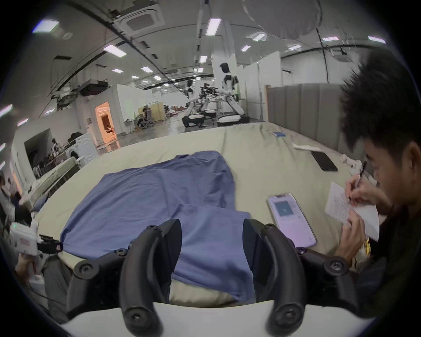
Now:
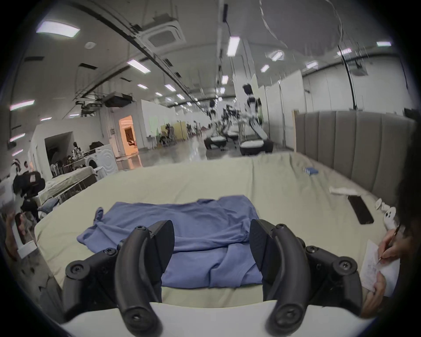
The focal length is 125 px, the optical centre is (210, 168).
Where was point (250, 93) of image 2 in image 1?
[228, 71]
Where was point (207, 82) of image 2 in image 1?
[185, 62]
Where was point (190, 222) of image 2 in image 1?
[170, 172]
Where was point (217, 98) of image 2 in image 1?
[195, 77]
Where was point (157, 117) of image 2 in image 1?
[134, 101]
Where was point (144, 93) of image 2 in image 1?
[120, 77]
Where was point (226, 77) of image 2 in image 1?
[205, 56]
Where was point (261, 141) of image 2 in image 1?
[238, 116]
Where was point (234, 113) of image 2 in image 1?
[211, 90]
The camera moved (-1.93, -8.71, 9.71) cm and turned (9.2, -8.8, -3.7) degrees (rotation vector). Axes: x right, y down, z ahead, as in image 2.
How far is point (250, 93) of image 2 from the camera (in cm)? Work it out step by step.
Same point in image 1: (228, 71)
Lens distortion: too large to triangulate
Depth by eye ≈ 218.4 cm
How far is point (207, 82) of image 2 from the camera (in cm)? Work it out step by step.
Same point in image 1: (185, 62)
Lens distortion: too large to triangulate
Depth by eye ≈ 731.1 cm
